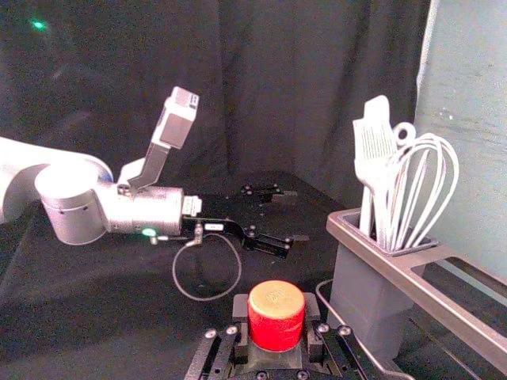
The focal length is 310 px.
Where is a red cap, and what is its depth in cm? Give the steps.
Pixel: (276, 317)
Edge pixels: (276, 280), (276, 351)
Apparent size = 351 - 280 = 71 px
True size ≈ 3.1 cm
Depth = focal length * true size / apparent size = 310 * 3.1 / 71 = 13.5 cm
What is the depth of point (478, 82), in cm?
67.3
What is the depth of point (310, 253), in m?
0.508
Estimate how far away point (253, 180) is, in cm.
81.7
